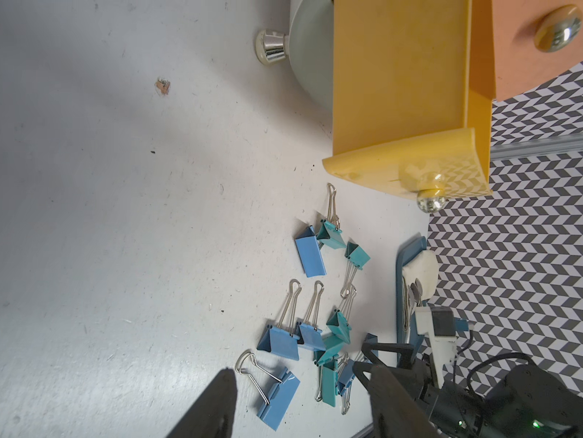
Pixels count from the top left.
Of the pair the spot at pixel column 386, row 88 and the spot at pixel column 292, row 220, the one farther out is the spot at pixel column 292, row 220.
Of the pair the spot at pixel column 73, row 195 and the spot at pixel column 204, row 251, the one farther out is the spot at pixel column 204, row 251.
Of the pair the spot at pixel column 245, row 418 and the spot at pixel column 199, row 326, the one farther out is the spot at pixel column 245, row 418.
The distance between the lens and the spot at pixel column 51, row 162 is 135 mm.
